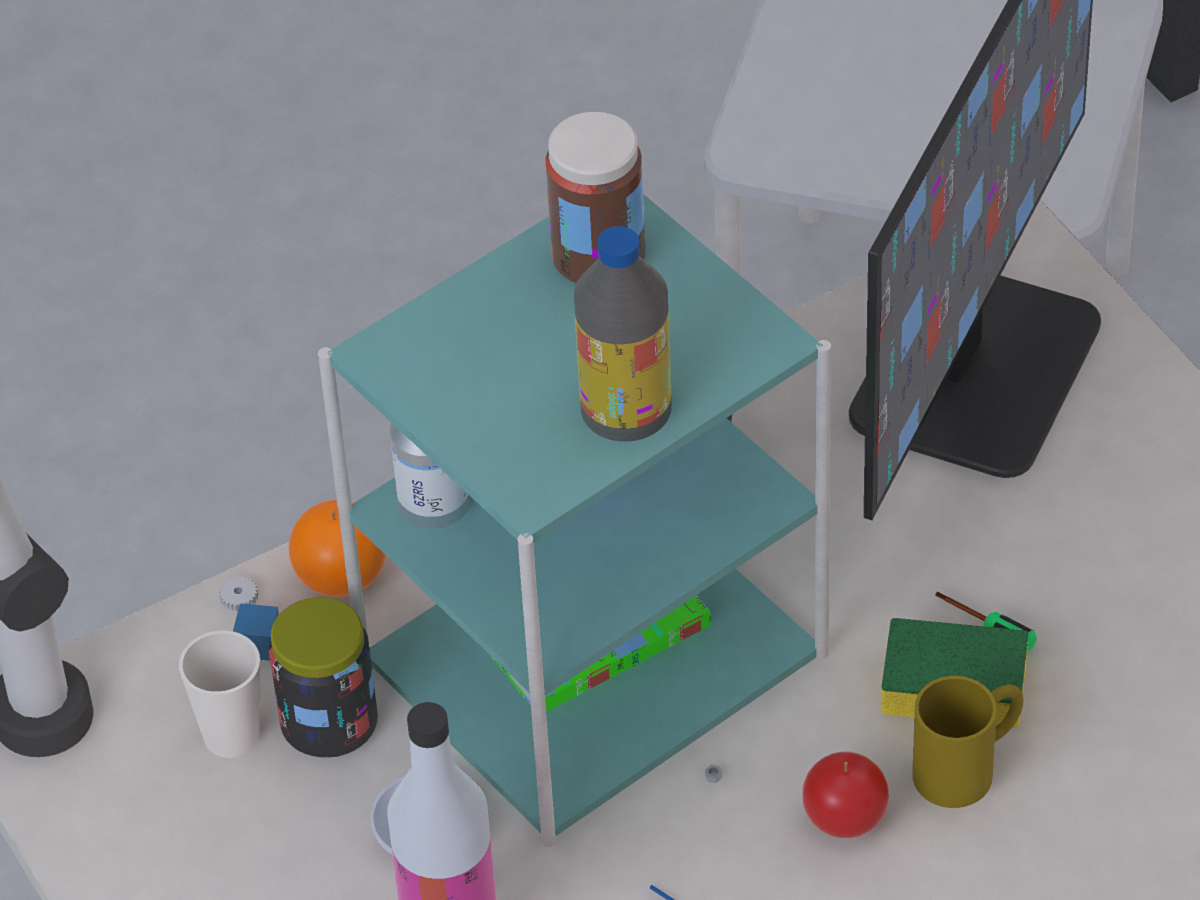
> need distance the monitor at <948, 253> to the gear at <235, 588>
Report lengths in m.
0.67m
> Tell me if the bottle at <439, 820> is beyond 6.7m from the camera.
no
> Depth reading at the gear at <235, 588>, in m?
3.55m
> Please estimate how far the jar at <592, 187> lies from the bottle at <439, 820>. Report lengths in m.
0.49m
